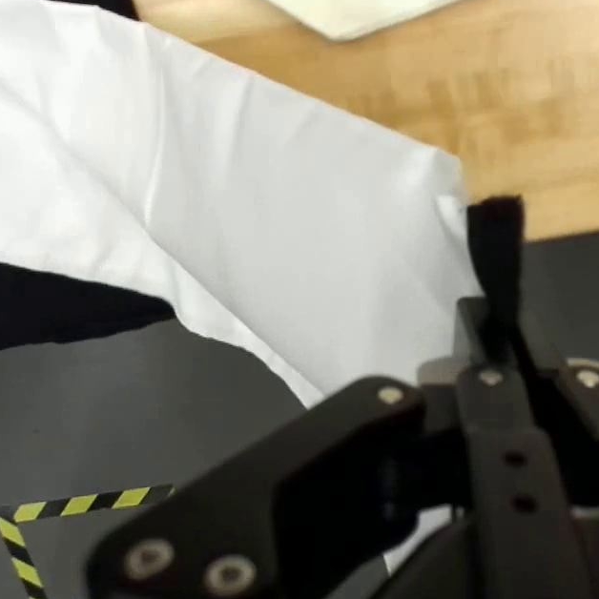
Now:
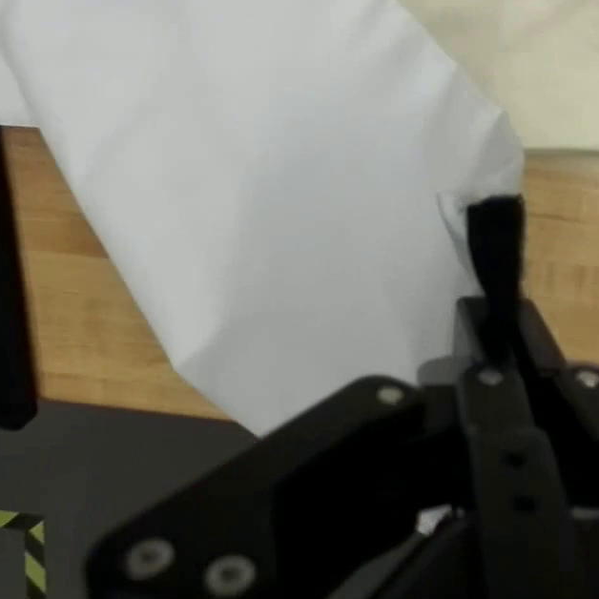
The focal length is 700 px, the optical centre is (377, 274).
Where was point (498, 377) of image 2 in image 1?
on the gripper
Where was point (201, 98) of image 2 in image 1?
out of view
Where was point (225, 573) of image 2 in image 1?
on the gripper
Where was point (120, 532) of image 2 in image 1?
on the gripper
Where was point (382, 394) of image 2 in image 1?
on the gripper
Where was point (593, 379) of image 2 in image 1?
on the gripper
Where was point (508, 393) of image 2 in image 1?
on the gripper
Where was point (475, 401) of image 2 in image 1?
on the gripper
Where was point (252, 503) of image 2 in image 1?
on the gripper
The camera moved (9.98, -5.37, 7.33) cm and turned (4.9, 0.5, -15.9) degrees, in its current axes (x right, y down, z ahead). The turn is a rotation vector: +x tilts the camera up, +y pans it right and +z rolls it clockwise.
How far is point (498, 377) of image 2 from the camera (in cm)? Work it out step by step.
In image 1: it moves with the camera, so can't triangulate
Depth by eye ≈ 12.6 cm
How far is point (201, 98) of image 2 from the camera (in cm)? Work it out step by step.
In image 1: out of view, so can't triangulate
Depth by eye ≈ 18.7 cm
